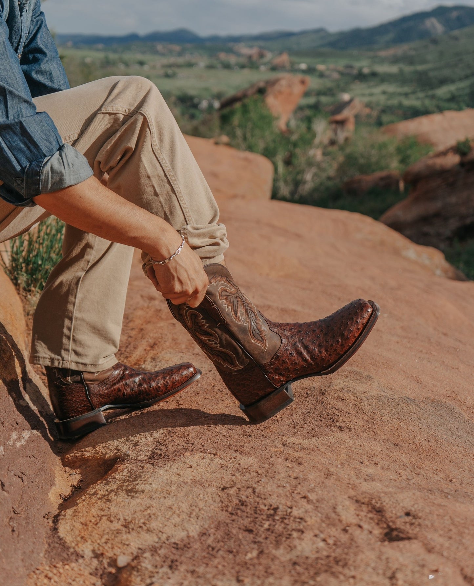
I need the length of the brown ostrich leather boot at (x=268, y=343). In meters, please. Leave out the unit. 0.32
